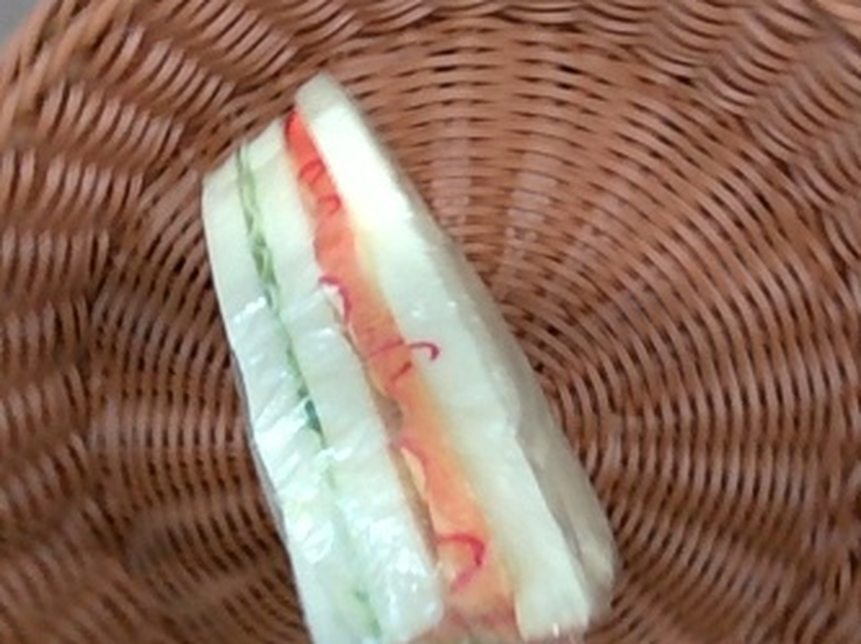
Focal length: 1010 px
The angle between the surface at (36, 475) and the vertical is 30°.
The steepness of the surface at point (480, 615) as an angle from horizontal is 25°.
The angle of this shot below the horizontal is 80°.
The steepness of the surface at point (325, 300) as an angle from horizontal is 44°.
